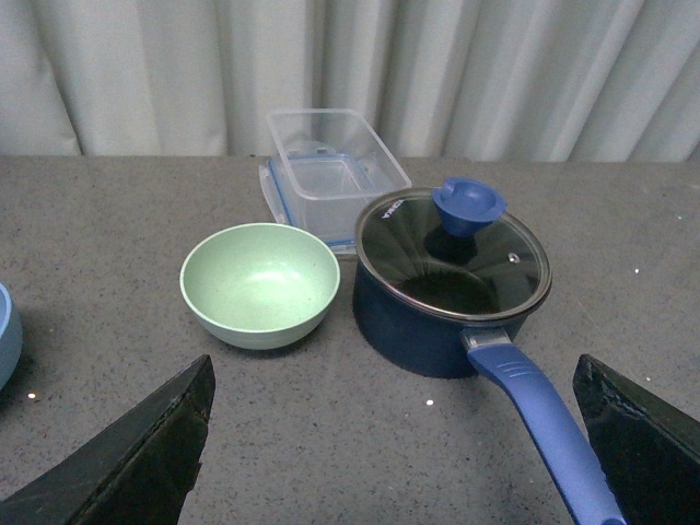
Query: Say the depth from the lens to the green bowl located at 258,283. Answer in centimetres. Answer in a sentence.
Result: That's 42.5 cm.
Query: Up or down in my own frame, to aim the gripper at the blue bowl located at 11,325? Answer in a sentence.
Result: To aim directly at the blue bowl located at 11,325, the end effector must shift, in its own frame, down.
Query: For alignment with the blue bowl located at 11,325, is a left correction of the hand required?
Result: yes
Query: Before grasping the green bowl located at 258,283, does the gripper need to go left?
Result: yes
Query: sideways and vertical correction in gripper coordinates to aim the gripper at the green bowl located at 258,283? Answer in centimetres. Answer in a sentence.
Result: You'd move 9.9 cm to the left and 15.7 cm down.
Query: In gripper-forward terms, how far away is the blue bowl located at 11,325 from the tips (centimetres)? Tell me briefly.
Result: The blue bowl located at 11,325: 15.9 cm.
